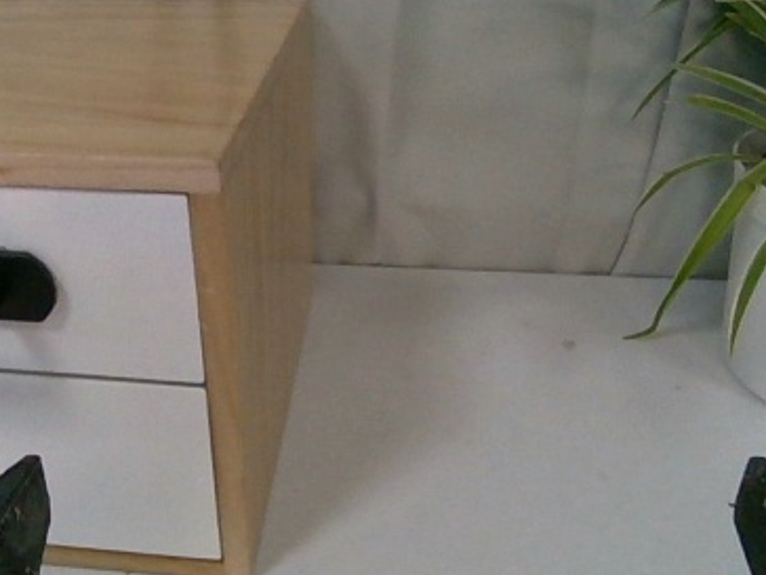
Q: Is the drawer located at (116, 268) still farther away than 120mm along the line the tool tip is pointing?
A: Yes.
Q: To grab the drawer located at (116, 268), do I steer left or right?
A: The answer is left.
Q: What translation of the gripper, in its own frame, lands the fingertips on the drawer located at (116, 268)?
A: The gripper should go 77mm to the left, 73mm down and 186mm forward.
